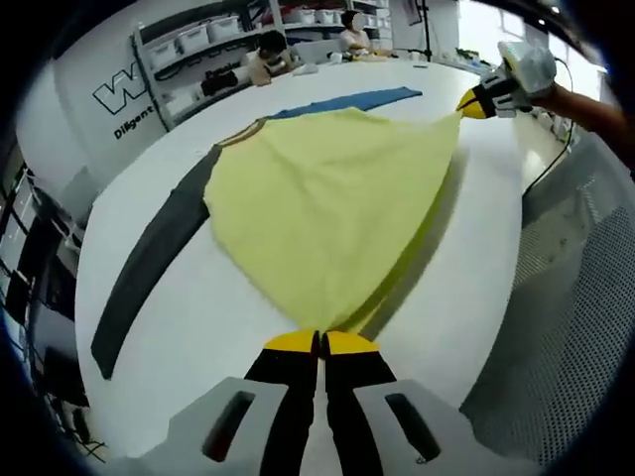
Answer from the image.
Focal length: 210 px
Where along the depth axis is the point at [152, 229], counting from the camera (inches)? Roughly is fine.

10 in.

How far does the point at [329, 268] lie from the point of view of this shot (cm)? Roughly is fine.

17 cm.

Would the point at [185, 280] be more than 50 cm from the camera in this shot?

No.

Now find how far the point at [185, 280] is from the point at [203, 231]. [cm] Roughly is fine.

7 cm.

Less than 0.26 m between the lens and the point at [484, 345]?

Yes.

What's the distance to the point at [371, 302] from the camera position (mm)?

143 mm.

